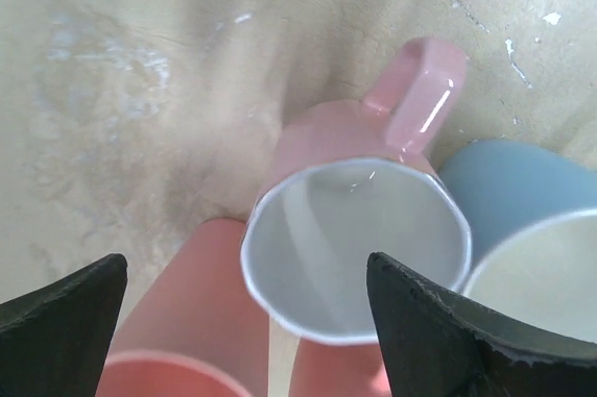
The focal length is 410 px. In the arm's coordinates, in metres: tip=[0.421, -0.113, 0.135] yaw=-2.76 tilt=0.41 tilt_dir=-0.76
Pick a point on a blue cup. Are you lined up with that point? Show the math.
Blue cup: at (524, 222)
Where the gripper would land: (249, 253)
Gap right in the image ~ 0.099 m
Gap up in the image ~ 0.014 m
Image right, in the arm's axes = (cos(yaw), sin(yaw)) = (cos(-2.76), sin(-2.76)) = (-0.928, -0.372)
Image up, in the arm's axes = (-sin(yaw), cos(yaw)) = (0.372, -0.928)
Move = gap right * image right + gap up * image up = 0.099 * (-0.928, -0.372) + 0.014 * (0.372, -0.928) = (-0.087, -0.050) m
New position = tip + move = (0.421, -0.113) + (-0.087, -0.050) = (0.334, -0.163) m
Length of the move = sqrt((-0.087)**2 + (-0.050)**2) = 0.100 m
Lined up (within 0.02 m)? 0.100 >= 0.02, so no
